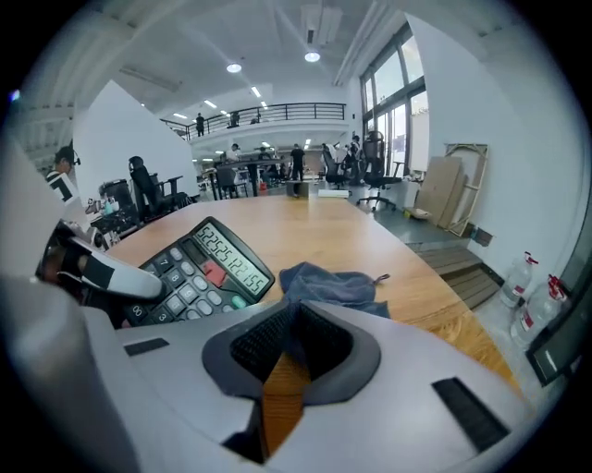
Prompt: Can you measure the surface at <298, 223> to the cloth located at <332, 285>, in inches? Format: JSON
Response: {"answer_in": 10.6}

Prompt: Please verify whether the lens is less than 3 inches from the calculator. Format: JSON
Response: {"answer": false}

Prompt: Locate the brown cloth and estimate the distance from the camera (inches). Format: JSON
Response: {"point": null, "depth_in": null}

